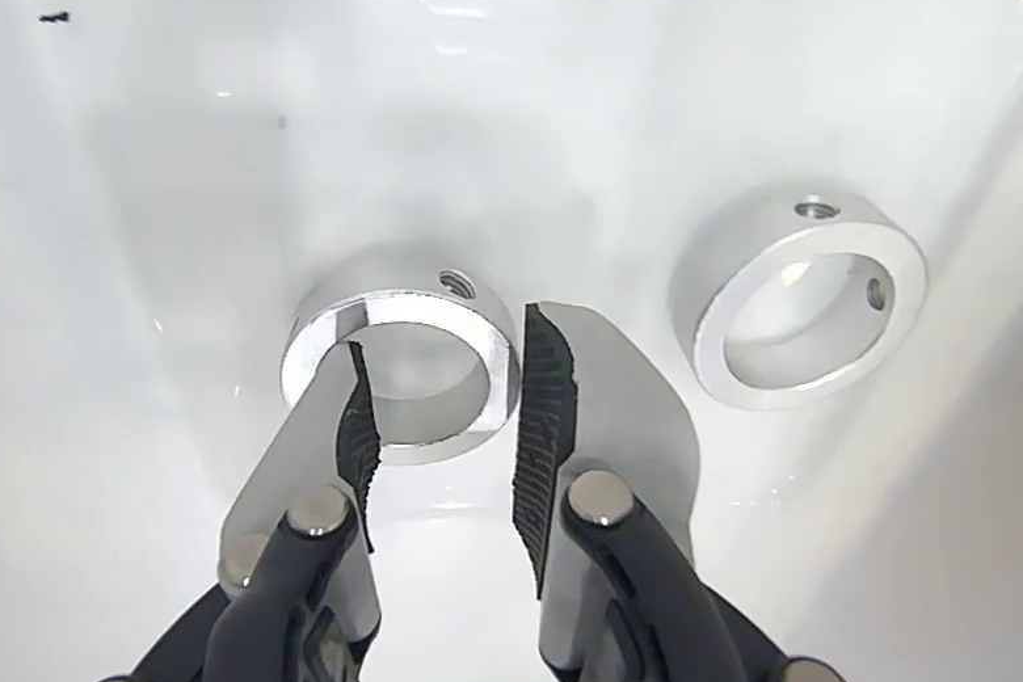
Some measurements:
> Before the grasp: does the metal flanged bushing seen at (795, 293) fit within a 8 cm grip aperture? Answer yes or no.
Yes.
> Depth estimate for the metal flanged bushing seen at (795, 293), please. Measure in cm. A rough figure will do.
14 cm.
